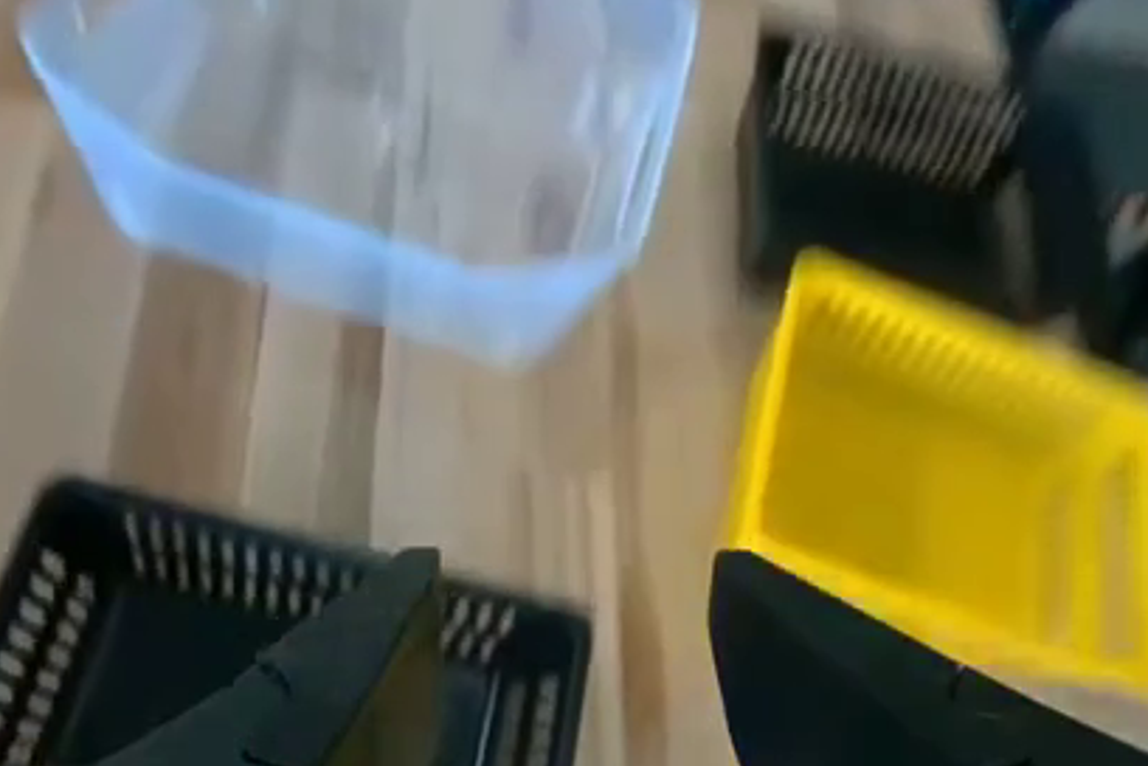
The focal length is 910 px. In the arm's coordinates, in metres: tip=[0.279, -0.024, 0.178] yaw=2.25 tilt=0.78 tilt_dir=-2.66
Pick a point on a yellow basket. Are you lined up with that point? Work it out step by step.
Yellow basket: at (958, 482)
Going straight down, the gripper lands at: (420, 748)
Error right in the image ≈ 0.218 m
Error up in the image ≈ 0.108 m
Image right, in the arm's axes = (cos(yaw), sin(yaw)) = (cos(2.25), sin(2.25)) = (-0.628, 0.778)
Image up, in the arm's axes = (-sin(yaw), cos(yaw)) = (-0.778, -0.628)
Move = error right * image right + error up * image up = 0.218 * (-0.628, 0.778) + 0.108 * (-0.778, -0.628) = (-0.221, 0.102) m
Goal = tip + move = (0.279, -0.024) + (-0.221, 0.102) = (0.058, 0.078) m
Length of the move = sqrt((-0.221)^2 + 0.102^2) = 0.243 m
Lined up (within 0.02 m)? 0.243 >= 0.02, so no
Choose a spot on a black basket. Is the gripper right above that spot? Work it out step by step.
Black basket: at (887, 145)
Going straight down, the gripper lands at: (420, 748)
Error right in the image ≈ 0.205 m
Error up in the image ≈ 0.270 m
Image right, in the arm's axes = (cos(yaw), sin(yaw)) = (cos(2.25), sin(2.25)) = (-0.628, 0.778)
Image up, in the arm's axes = (-sin(yaw), cos(yaw)) = (-0.778, -0.628)
Move = error right * image right + error up * image up = 0.205 * (-0.628, 0.778) + 0.270 * (-0.778, -0.628) = (-0.339, -0.010) m
Goal = tip + move = (0.279, -0.024) + (-0.339, -0.010) = (-0.060, -0.034) m
Length of the move = sqrt((-0.339)^2 + (-0.010)^2) = 0.339 m
Lined up (within 0.02 m)? 0.339 >= 0.02, so no
